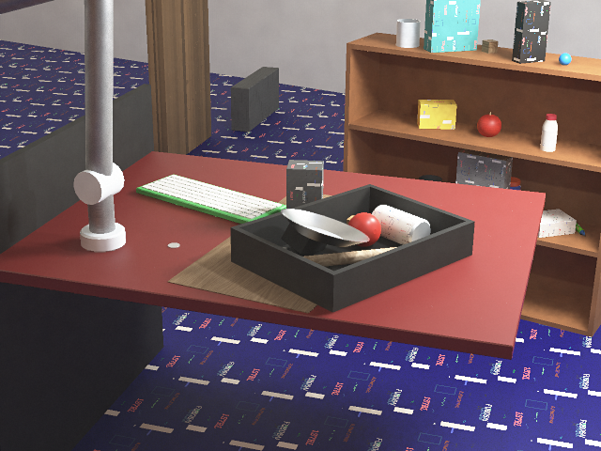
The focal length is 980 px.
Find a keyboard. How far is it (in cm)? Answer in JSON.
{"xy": [209, 199], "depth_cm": 228.1}
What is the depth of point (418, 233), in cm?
203.2
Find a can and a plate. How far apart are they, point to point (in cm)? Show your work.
Can: at (400, 225), depth ≈ 204.0 cm
Plate: at (324, 227), depth ≈ 200.4 cm
Offset in the image plane ≈ 15.9 cm
Depth offset = 204.0 − 200.4 = 3.6 cm
Distance = √(offset in the image plane² + depth offset²) = √(15.9² + 3.6²) = 16.3 cm
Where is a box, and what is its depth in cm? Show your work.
Location: (303, 182)
Edges: (305, 161), (305, 203)
Apparent size = 203 − 161 = 42 px
Real size ≈ 9.3 cm
Depth = focal length × real size / apparent size = 980 × 9.3 / 42 = 217.0 cm
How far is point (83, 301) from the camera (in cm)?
239.5
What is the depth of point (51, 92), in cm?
569.6
